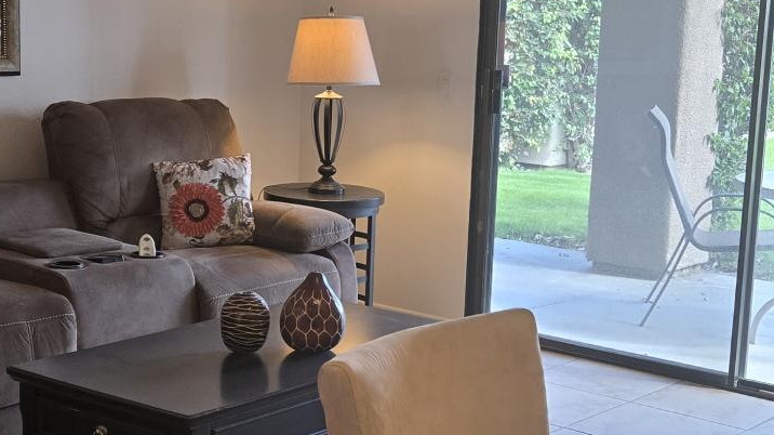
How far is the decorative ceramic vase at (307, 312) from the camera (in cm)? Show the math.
Edges: (310, 272), (310, 353)
True size ≈ 21.0 cm
Apparent size = 353 − 272 = 81 px
Focal length ≈ 1370 px
Distance from the camera = focal length × true size / apparent size = 1370 × 21.0 / 81 = 355.2 cm
